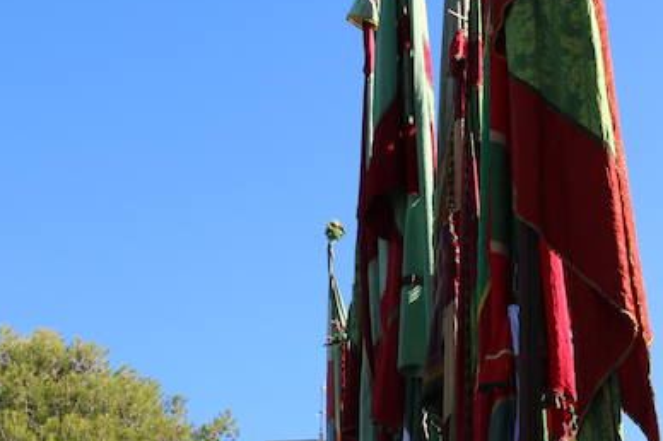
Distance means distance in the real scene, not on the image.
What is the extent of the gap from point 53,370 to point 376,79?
24305 millimetres

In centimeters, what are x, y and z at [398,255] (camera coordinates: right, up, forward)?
(40, -21, 864)

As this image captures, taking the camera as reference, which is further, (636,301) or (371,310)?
(371,310)

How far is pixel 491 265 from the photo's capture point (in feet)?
16.7

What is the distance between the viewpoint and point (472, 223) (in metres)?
6.20

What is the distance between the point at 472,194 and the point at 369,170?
2518mm

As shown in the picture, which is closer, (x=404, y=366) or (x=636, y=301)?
(x=636, y=301)

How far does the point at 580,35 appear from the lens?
4927mm

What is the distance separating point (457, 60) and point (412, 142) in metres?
1.56

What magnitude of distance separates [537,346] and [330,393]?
10849mm

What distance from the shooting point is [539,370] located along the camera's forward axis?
446 cm

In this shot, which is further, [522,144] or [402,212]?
[402,212]

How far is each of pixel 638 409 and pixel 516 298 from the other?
21.5 inches

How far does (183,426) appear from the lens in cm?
3249

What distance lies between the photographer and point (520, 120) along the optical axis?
193 inches

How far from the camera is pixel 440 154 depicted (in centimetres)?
743

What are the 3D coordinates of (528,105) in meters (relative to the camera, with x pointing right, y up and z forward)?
(0.67, 0.39, 4.92)

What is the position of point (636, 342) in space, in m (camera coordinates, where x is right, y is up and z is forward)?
(0.99, -0.40, 4.64)

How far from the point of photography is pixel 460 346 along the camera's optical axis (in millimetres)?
6418

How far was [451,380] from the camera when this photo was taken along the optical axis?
6422mm

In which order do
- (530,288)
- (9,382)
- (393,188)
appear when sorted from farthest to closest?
(9,382) → (393,188) → (530,288)

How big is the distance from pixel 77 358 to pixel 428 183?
24.8 meters

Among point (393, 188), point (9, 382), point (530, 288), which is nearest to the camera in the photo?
point (530, 288)
